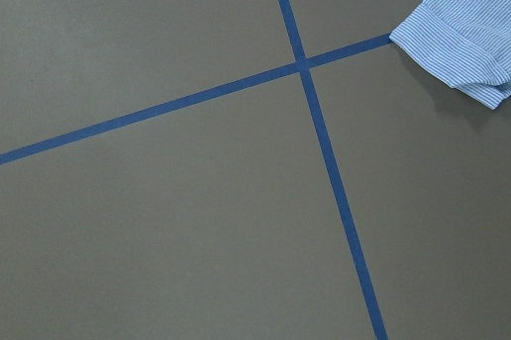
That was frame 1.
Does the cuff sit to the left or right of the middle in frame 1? Right.
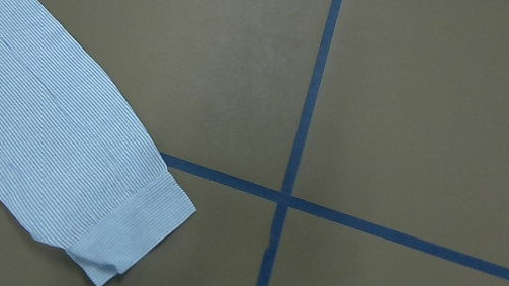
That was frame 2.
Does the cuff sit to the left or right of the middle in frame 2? Left.
